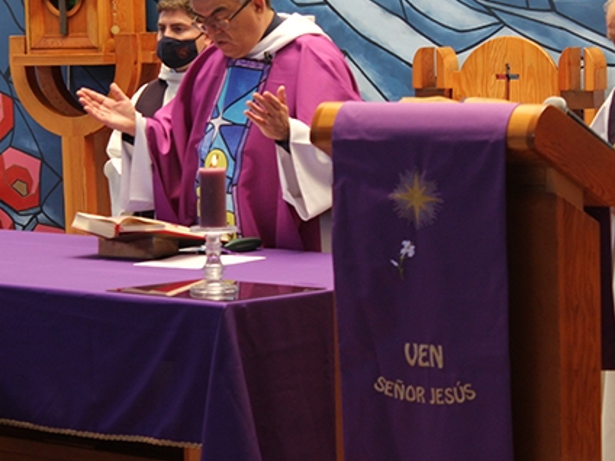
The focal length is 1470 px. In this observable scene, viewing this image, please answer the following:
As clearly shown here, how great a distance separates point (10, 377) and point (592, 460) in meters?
1.76

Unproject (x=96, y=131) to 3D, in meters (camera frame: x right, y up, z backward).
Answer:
(-1.05, 0.50, -7.25)

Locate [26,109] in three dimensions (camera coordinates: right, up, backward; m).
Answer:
(-1.42, 0.62, -7.36)

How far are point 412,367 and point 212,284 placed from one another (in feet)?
2.90

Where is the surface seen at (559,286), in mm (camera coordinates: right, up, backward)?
(434, -96, -2573)

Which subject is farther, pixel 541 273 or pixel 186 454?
pixel 186 454

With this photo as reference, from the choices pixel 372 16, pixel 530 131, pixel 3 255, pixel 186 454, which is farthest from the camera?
pixel 372 16

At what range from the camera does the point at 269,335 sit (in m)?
3.42

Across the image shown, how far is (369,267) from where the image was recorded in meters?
2.73

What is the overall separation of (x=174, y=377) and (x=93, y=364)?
29cm

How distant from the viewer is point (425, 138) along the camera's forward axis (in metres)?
2.64

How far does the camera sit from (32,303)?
3738 millimetres

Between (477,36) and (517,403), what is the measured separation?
13.2 feet

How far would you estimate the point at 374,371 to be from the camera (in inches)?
108

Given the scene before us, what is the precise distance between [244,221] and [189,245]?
0.41 meters

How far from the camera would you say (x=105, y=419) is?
362cm

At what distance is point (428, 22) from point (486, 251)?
4161 millimetres

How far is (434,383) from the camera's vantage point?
2681 millimetres

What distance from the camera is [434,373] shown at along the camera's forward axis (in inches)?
105

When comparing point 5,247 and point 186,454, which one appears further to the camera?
point 5,247

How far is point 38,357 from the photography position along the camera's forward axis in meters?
3.76

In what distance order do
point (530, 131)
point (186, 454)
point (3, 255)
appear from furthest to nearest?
point (3, 255), point (186, 454), point (530, 131)

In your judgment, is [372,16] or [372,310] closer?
[372,310]
